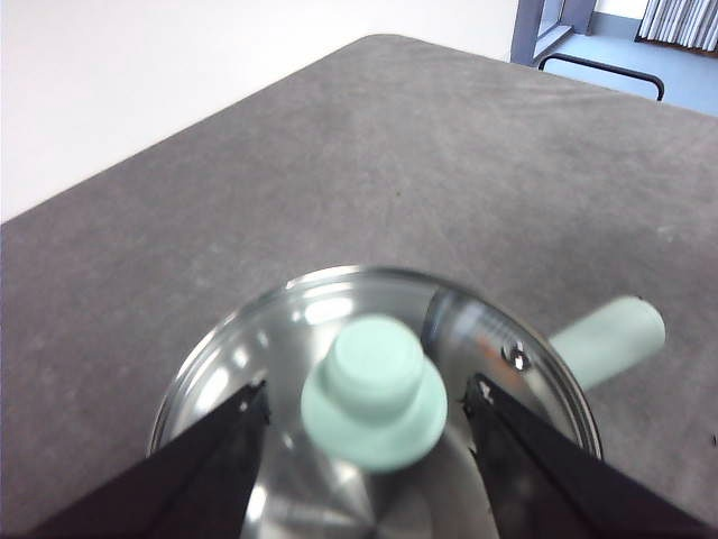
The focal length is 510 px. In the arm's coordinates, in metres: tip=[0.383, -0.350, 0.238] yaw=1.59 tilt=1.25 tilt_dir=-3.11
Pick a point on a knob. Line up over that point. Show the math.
Knob: at (374, 390)
Where the gripper would land: (376, 463)
Gap right in the picture ≈ 0.000 m
Gap up in the picture ≈ 0.011 m
Picture right, in the arm's axes = (cos(yaw), sin(yaw)) = (cos(1.59), sin(1.59)) = (-0.019, 1.000)
Picture up, in the arm's axes = (-sin(yaw), cos(yaw)) = (-1.000, -0.019)
Move = gap right × picture right + gap up × picture up = 0.000 × (-0.019, 1.000) + 0.011 × (-1.000, -0.019) = (-0.011, 0.000) m
Target = tip + move = (0.383, -0.350) + (-0.011, 0.000) = (0.372, -0.350) m
Distance to move = √((-0.011)² + 0.000²) = 0.011 m
Lined up to begin with (within 0.02 m)? 0.011 < 0.02, so yes
